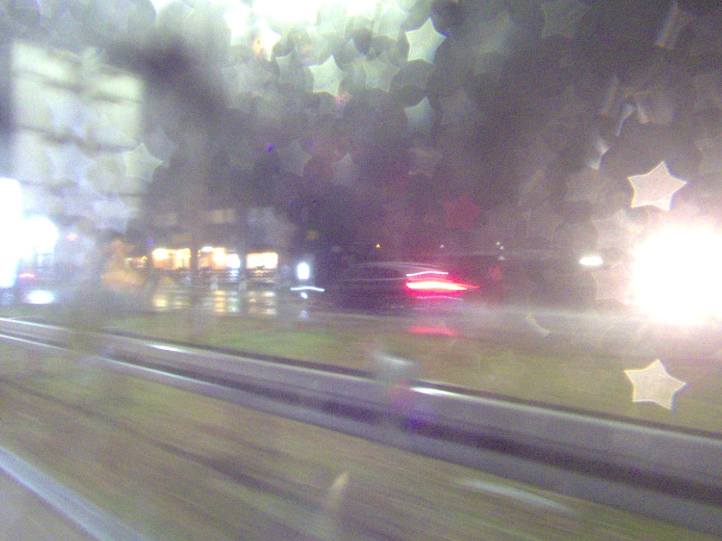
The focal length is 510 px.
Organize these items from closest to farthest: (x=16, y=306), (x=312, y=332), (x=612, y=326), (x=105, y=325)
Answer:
(x=312, y=332)
(x=105, y=325)
(x=612, y=326)
(x=16, y=306)

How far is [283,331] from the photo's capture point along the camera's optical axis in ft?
29.8

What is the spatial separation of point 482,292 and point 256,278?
2316 cm

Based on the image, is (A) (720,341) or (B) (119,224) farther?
(B) (119,224)

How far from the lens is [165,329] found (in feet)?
32.5

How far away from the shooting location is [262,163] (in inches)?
91.2

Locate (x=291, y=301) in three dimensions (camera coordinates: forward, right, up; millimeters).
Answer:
(17512, -2443, -1053)

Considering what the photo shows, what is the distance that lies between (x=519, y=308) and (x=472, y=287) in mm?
3002

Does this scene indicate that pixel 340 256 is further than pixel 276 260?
Yes

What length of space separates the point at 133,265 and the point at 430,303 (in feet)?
72.9

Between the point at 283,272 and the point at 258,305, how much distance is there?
17206 mm

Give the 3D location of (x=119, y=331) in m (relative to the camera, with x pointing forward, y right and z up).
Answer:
(9.64, -4.75, -1.18)

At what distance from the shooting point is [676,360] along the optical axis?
682 cm

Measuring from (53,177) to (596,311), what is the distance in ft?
43.7

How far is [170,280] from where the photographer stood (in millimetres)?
36027

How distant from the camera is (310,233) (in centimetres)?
3817

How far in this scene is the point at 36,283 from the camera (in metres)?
24.8

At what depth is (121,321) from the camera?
10.9 metres

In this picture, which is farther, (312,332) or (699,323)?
(699,323)

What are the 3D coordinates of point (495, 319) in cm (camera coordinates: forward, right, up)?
(1248, 315, -113)

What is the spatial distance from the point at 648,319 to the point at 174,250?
139ft

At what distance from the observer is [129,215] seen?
10.5 m

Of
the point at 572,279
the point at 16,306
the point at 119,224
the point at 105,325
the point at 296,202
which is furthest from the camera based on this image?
the point at 572,279
